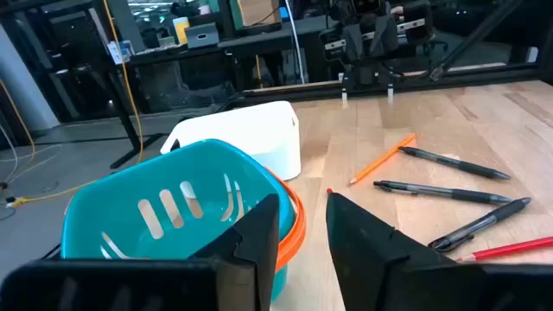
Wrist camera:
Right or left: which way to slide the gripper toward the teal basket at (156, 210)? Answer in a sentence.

Aligning the TCP with the teal basket requires a shift to the left.

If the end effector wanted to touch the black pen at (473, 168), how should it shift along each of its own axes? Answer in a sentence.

The fingertips will meet the black pen at (473, 168) after a gripper-frame move of 23.4 cm to the right, 7.6 cm down and 22.9 cm forward.

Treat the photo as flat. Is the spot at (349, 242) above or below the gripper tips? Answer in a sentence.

In the photo, the spot at (349, 242) is below the gripper tips.

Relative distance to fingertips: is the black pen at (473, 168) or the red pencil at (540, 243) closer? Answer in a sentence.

Comparing the black pen at (473, 168) with the red pencil at (540, 243), the fingertips are nearer to the red pencil.

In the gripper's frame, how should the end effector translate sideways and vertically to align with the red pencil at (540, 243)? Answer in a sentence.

Aligning the claw with the red pencil at (540, 243) in the gripper's own frame takes 22.1 cm to the right and 9.9 cm down.

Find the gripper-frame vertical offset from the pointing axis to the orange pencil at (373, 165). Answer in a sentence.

For the arm to point straight at the orange pencil at (373, 165), its up/down shift in the gripper's frame is 9.2 cm down.

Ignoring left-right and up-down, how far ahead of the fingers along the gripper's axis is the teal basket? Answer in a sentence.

The teal basket lies ahead of the gripper tips, along the gripper axis, by 21.1 cm.

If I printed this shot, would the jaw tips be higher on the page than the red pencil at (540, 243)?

Yes.

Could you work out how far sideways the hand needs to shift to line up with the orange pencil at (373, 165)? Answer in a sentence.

I need to move sideways to line up with the orange pencil at (373, 165), and the move is 12.5 cm to the right.

